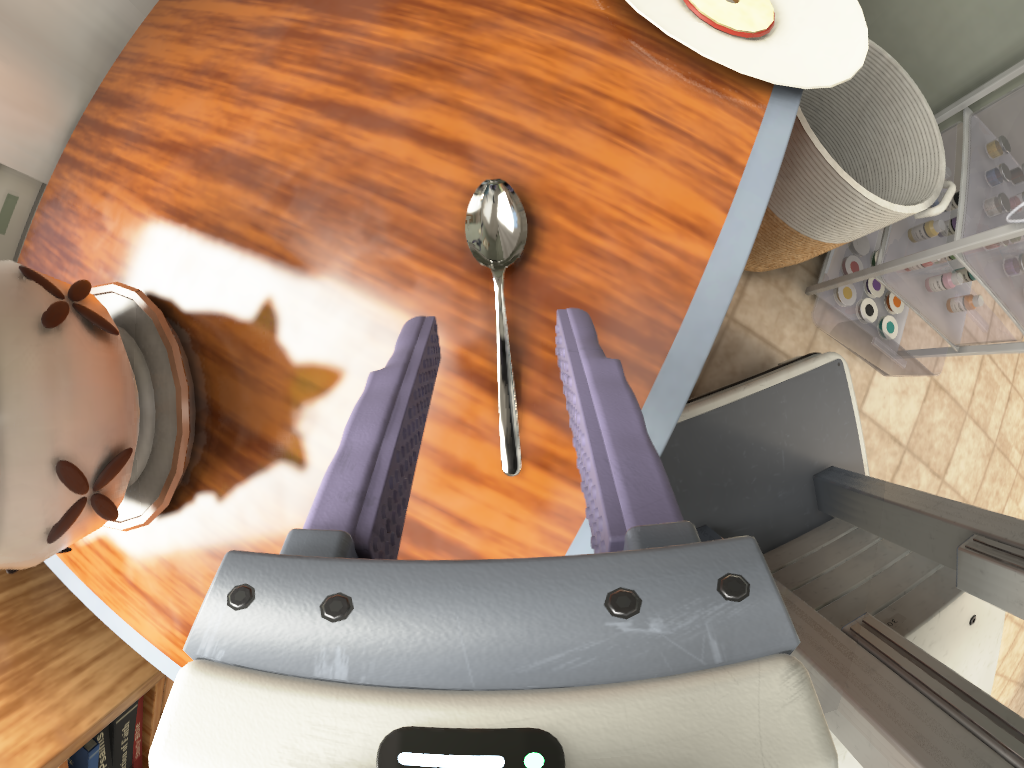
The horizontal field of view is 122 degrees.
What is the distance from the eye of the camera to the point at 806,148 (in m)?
0.525

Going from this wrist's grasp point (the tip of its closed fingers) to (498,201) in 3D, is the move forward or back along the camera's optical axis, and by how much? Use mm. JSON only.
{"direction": "forward", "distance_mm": 51}

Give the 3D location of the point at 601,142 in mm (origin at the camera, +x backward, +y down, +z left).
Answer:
(-220, -122, -45)

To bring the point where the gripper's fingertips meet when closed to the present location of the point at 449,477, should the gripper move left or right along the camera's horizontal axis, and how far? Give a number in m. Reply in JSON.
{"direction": "left", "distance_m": 0.024}

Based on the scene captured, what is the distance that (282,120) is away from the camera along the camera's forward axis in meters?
0.222

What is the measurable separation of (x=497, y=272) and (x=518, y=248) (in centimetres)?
1.7

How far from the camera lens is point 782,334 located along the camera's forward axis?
1.024 meters

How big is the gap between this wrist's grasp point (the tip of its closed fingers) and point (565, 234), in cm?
8.2

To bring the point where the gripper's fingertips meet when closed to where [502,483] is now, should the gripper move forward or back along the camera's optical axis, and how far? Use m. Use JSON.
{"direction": "forward", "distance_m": 0.056}

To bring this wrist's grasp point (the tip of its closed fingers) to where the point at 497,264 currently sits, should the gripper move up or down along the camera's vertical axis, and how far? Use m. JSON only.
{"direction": "up", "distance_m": 0.037}

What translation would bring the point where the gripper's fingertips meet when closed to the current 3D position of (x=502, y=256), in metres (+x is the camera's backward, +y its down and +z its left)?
(-0.050, -0.041, -0.001)

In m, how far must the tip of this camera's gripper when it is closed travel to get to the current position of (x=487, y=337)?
0.055

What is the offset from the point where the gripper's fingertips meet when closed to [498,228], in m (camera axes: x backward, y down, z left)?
(-0.053, -0.056, 0.001)

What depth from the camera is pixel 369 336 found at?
0.223 metres

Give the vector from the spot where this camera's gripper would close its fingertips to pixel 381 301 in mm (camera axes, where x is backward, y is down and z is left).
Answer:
(-55, -22, 57)

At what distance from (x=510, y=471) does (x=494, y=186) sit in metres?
0.134

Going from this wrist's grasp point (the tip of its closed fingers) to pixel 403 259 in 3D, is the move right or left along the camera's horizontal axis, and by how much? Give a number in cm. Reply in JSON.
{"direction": "left", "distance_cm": 4.7}

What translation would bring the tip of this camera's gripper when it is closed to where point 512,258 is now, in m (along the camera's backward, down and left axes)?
(-0.047, -0.040, -0.005)

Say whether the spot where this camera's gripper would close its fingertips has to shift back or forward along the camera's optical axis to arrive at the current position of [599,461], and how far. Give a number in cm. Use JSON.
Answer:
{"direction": "back", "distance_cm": 7.3}
